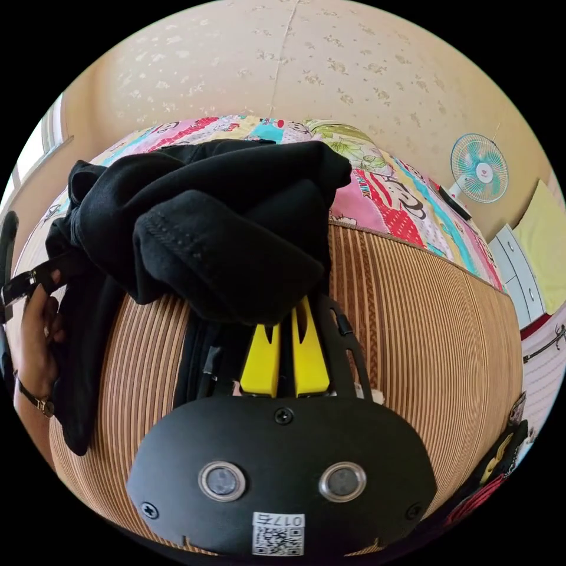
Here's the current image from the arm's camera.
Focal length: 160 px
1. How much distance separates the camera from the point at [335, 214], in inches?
about 9.0 in
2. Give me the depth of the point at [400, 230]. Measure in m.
about 0.242 m
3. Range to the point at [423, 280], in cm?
about 19.2 cm
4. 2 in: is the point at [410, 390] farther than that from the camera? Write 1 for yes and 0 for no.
1
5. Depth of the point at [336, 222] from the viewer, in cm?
about 22.1 cm
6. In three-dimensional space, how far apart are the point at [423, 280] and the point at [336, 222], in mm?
about 158 mm
